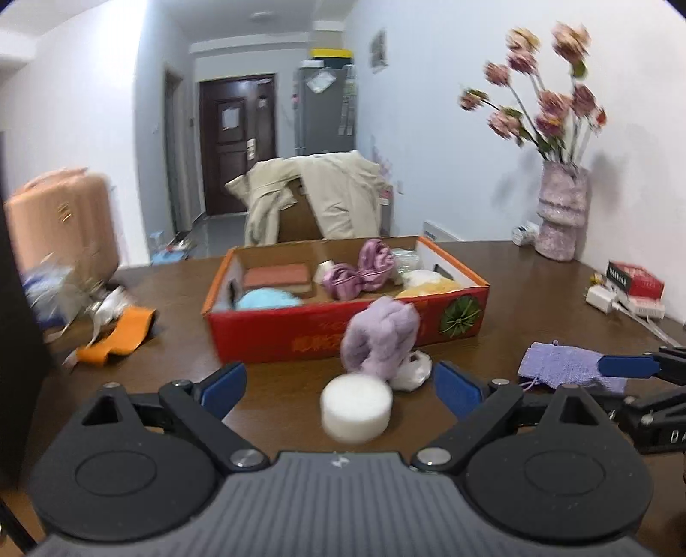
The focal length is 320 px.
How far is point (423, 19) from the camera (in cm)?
120.8
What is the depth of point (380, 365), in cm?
28.2
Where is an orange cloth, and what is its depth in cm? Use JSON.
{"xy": [120, 334], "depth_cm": 37.4}
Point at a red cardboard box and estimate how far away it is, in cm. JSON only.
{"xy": [326, 330], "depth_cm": 34.3}
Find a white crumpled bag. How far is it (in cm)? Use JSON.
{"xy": [414, 369], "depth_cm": 30.9}
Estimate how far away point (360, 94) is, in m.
2.553
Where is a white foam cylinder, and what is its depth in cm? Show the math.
Position in the image: (356, 407)
Opposite edges: (319, 406), (391, 412)
Size in pixels = sqrt((391 - 319)**2 + (412 - 406)**2) = 72 px
True size ~ 6.1 cm
Depth = focal length * true size / size in pixels = 320 * 6.1 / 72 = 27.1 cm
